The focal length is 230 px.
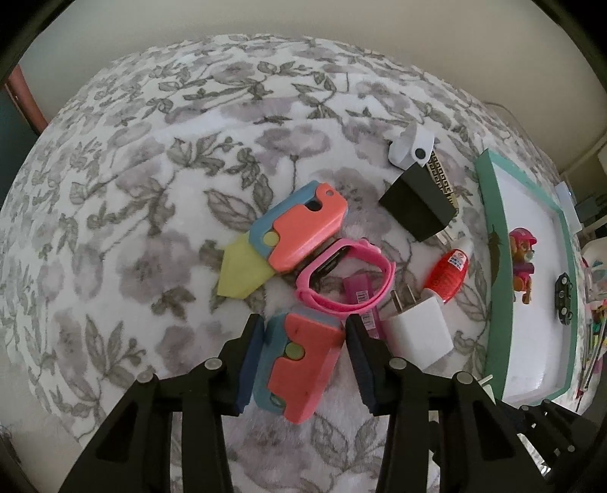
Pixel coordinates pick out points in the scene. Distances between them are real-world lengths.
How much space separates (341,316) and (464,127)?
1.095 ft

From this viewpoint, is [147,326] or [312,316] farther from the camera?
[147,326]

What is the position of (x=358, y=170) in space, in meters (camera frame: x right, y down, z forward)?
(0.050, -0.080, 0.194)

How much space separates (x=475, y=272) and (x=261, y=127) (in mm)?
250

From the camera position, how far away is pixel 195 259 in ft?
0.521

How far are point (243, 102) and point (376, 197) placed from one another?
0.596ft

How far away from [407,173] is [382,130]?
0.103 metres

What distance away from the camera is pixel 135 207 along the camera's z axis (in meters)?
0.166

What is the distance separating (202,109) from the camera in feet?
0.678

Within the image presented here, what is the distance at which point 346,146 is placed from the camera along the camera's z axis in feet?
0.661

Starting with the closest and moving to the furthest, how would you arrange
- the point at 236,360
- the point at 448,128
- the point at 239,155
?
the point at 236,360
the point at 239,155
the point at 448,128

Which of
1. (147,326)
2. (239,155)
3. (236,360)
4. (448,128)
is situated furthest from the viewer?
(448,128)

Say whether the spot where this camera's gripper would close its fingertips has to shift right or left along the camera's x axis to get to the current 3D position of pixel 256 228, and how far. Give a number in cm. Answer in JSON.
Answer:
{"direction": "left", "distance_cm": 3.0}

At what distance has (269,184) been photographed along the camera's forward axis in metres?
0.182

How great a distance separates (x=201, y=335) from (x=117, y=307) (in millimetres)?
81

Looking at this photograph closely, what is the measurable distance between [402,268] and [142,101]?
1.281 feet

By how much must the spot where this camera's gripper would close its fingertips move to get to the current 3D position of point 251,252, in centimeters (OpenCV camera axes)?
(-3.3, -4.0, 2.0)

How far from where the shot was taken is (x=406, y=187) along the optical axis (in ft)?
0.490

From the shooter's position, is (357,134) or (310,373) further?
(357,134)

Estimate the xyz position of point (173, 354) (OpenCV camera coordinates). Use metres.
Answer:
(-0.091, 0.067, 0.137)

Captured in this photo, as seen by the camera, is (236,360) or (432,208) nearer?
(236,360)

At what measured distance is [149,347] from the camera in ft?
0.447

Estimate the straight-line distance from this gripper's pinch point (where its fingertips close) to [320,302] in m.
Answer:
0.017

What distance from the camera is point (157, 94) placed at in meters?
0.218

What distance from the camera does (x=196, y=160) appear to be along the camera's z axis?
18.3 centimetres

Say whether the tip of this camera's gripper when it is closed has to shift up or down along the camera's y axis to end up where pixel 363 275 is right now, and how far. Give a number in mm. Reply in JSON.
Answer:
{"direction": "up", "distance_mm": 24}

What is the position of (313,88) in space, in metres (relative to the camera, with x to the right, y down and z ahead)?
(0.014, -0.211, 0.229)
